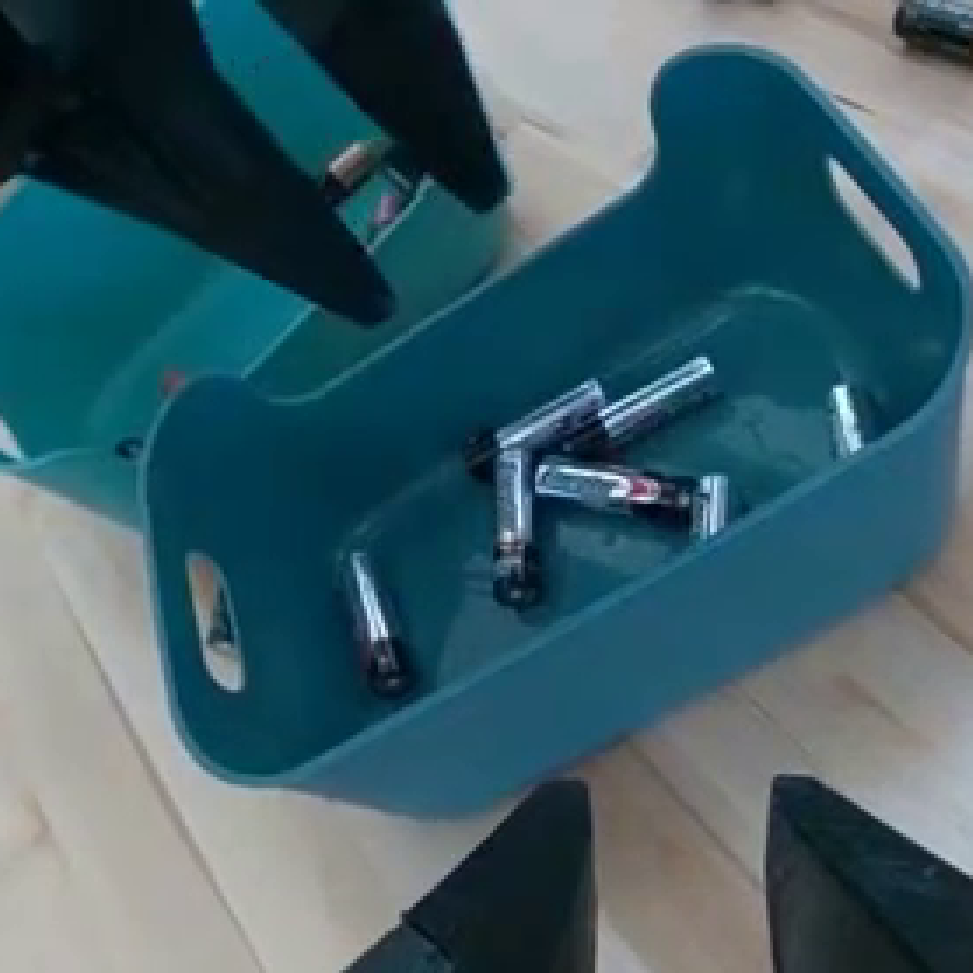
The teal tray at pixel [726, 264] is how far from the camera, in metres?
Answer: 0.339 metres
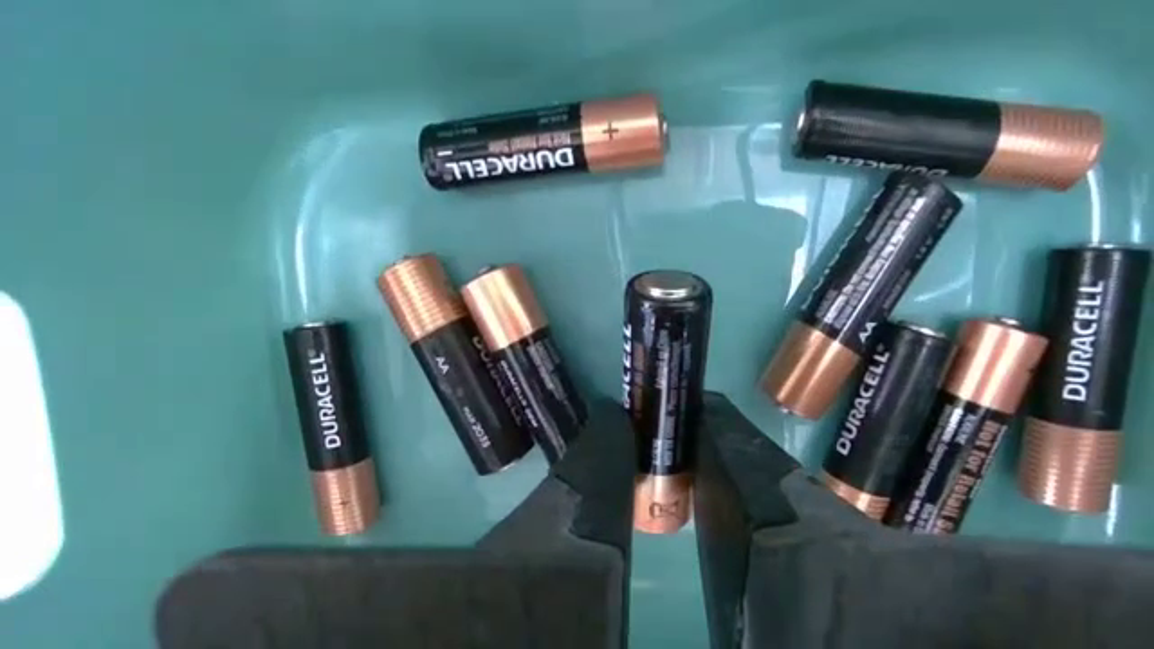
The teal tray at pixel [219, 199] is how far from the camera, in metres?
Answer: 0.119 metres
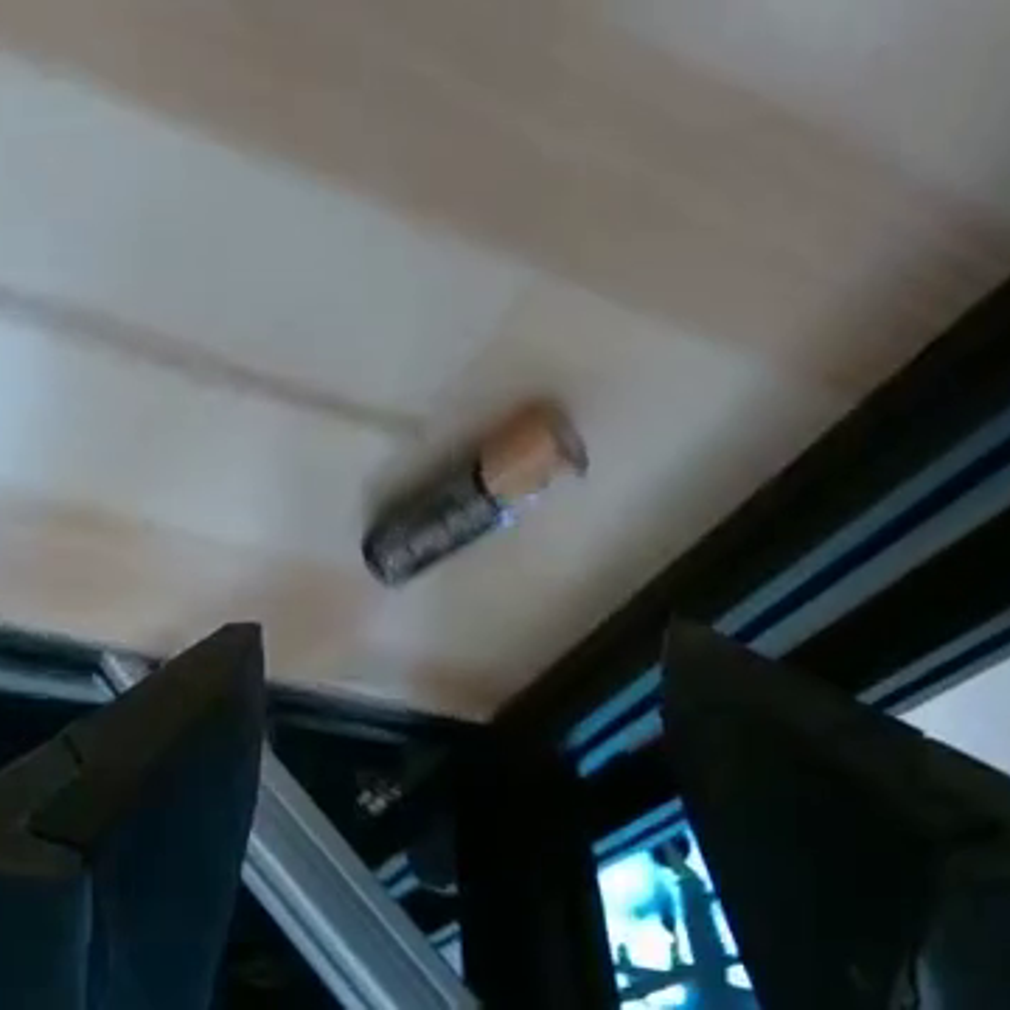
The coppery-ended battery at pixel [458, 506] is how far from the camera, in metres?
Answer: 0.185 metres
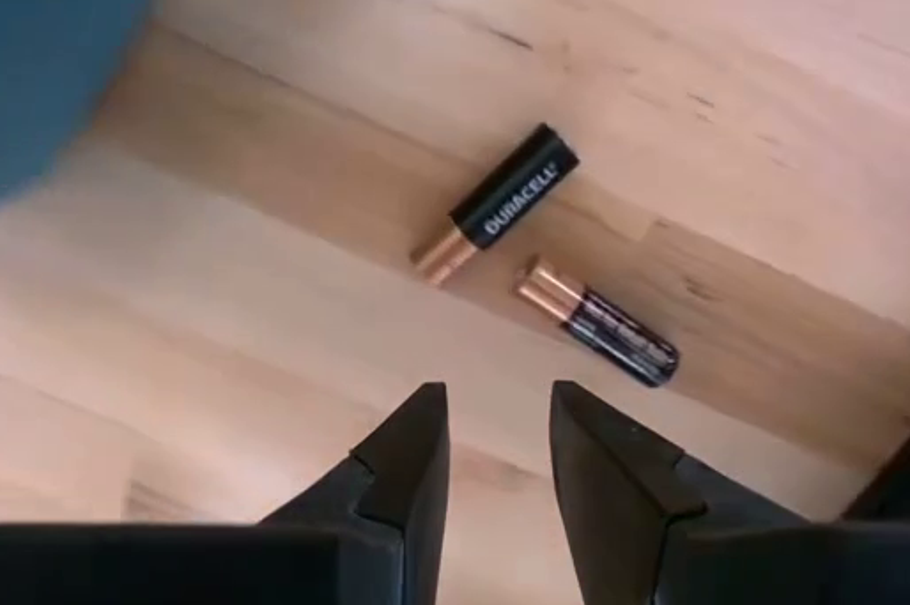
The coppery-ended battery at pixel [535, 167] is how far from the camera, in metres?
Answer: 0.137 metres
